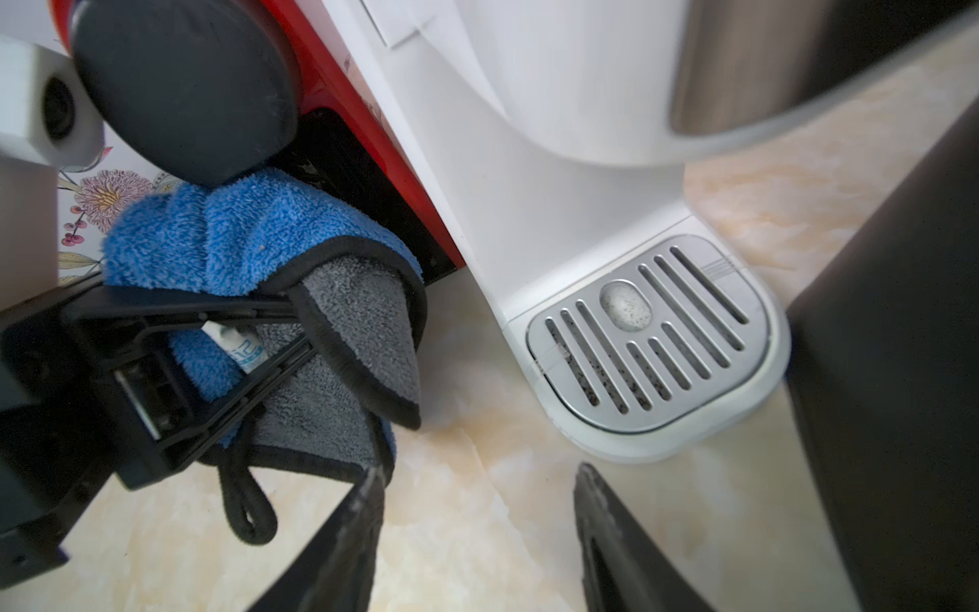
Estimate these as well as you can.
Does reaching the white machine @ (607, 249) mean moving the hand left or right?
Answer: right
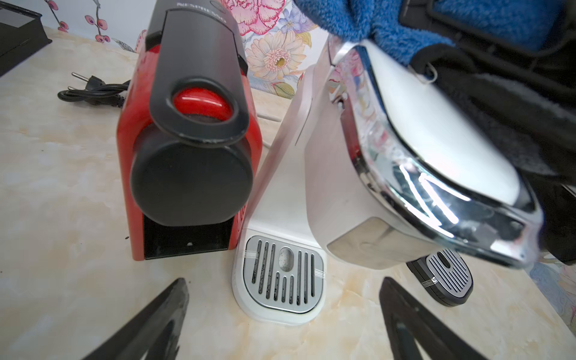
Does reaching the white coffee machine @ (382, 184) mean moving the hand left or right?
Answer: right
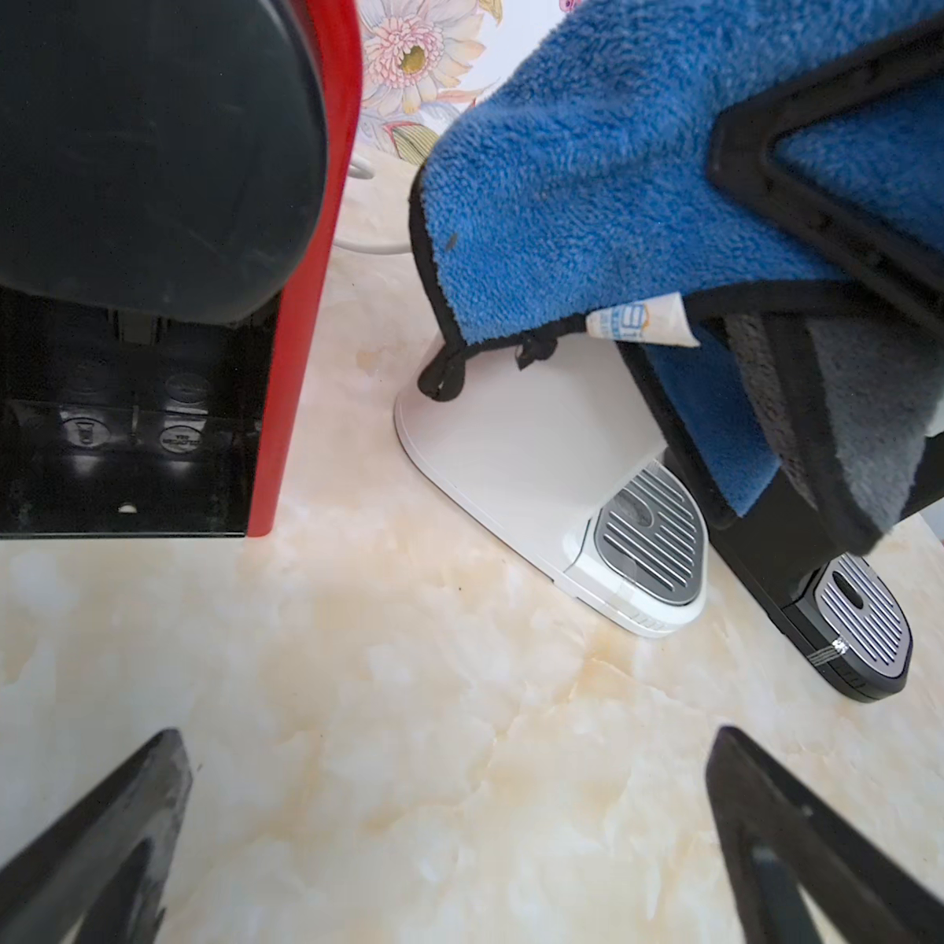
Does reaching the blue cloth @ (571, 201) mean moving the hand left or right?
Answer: right
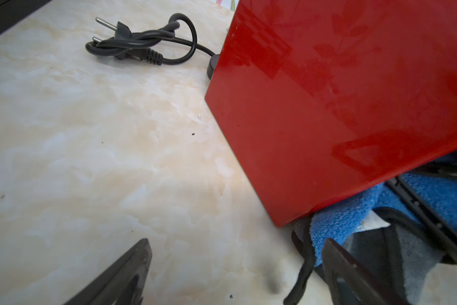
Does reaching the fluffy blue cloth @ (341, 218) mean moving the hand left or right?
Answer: right
